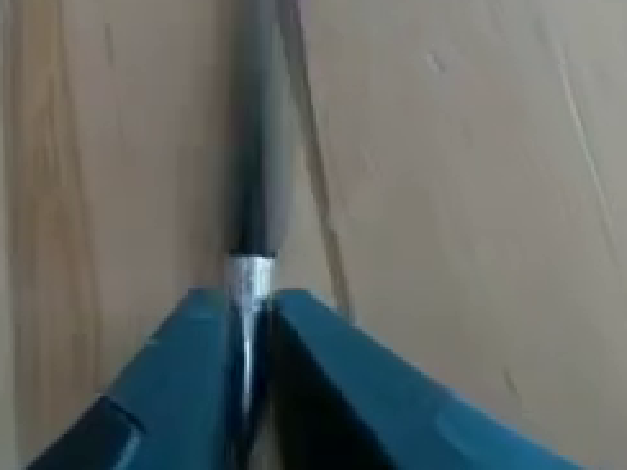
Camera-to-slim dark-handled makeup brush at (255, 121) range?

111 mm from the camera.

In terms of distance to the camera, which is greater: the point at (19, 389) or the point at (623, 1)?

The point at (623, 1) is deeper.

depth from camera for the point at (232, 268)

Roughly 104 mm.

Need depth of the point at (355, 186) from the camera.

That's 112 mm.

How distant is the point at (623, 1) from the slim dark-handled makeup brush at (255, 121)?

It comes to 58 mm.

Depth reading at the point at (268, 417)?

About 101 mm.

